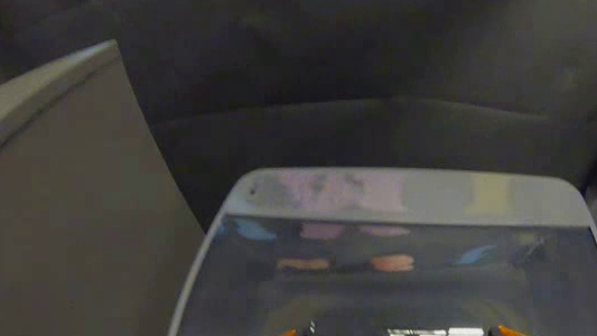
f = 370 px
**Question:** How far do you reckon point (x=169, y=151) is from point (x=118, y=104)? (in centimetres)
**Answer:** 67.8 cm

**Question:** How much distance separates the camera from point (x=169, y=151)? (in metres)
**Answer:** 0.936 m

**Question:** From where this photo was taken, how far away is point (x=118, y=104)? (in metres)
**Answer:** 0.285 m

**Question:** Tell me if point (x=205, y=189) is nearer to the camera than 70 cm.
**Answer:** no

